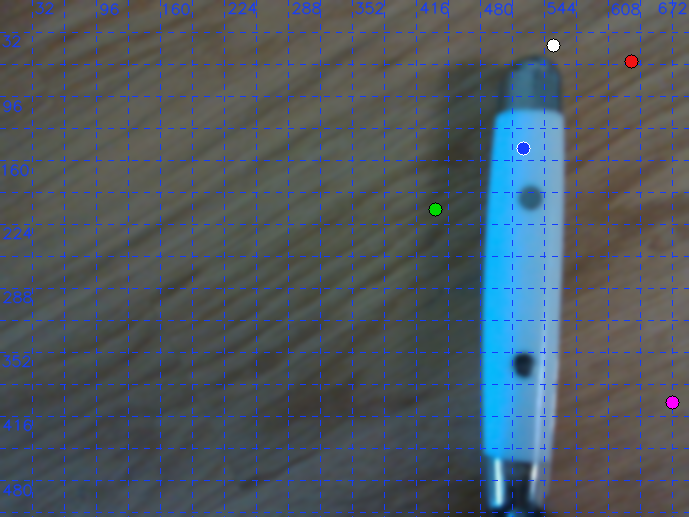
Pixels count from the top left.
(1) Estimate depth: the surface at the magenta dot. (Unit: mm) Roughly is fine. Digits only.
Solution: 145
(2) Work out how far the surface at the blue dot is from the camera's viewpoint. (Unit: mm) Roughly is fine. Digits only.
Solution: 135
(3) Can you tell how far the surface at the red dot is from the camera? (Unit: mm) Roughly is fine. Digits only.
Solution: 151
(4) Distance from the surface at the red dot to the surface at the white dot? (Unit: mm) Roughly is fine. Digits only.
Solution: 18
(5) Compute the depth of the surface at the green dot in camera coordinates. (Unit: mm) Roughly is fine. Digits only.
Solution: 151
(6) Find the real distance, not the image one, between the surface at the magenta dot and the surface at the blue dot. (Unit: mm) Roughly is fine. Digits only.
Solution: 66
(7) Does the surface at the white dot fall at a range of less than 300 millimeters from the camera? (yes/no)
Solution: yes
